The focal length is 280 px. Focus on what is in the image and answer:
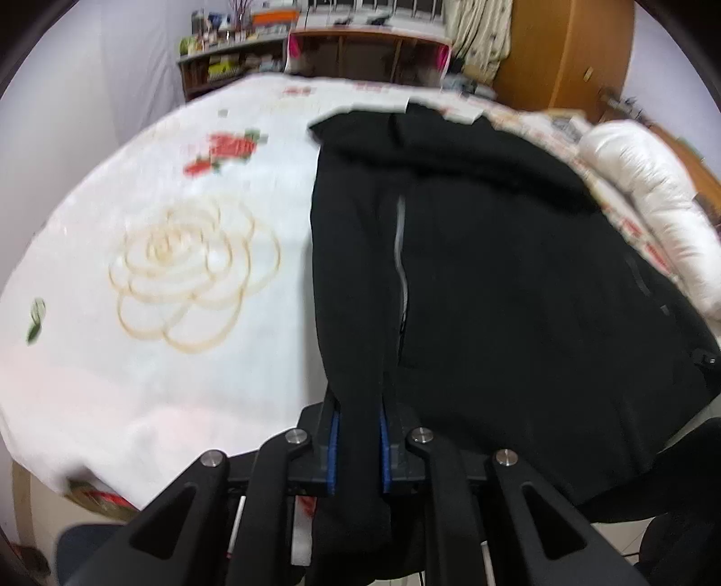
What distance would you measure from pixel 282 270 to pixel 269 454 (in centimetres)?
18.7

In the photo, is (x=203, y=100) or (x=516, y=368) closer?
(x=516, y=368)

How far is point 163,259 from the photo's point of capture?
0.221m

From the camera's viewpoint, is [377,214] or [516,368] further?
[377,214]

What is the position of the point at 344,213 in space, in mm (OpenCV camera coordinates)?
(-11, -80, 222)

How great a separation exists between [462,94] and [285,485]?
1594 mm

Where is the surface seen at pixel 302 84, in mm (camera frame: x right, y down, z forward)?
(-218, -905, 824)

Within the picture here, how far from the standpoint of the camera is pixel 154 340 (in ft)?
0.577

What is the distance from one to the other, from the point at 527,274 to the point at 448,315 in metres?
0.114

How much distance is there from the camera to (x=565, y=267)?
249 mm

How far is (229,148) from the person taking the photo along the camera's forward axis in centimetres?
37.2

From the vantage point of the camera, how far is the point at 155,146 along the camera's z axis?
1.094 feet

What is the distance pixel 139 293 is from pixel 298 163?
0.899 ft

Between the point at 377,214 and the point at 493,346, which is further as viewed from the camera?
the point at 377,214

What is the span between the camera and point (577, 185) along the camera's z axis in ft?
1.021

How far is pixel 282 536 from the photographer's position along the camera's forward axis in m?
0.042

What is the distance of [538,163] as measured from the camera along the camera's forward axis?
1.038 feet

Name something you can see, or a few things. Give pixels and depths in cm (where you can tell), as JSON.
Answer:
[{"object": "wardrobe", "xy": [563, 49]}, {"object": "white blanket", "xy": [158, 225], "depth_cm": 24.5}, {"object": "large black jacket", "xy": [496, 269], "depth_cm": 23.1}]
